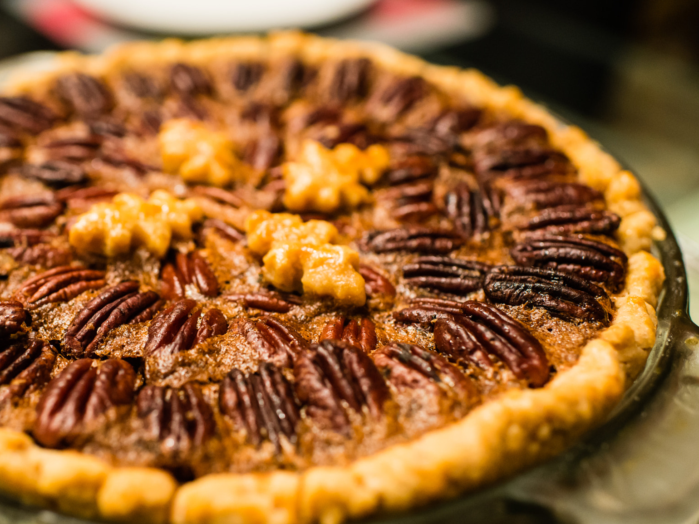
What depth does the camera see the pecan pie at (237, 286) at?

Maybe 28.1 cm.

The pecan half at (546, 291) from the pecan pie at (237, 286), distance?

Just about 8.8 cm.

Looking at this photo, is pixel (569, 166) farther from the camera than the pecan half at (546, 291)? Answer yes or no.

Yes.

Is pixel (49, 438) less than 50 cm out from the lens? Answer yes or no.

Yes.

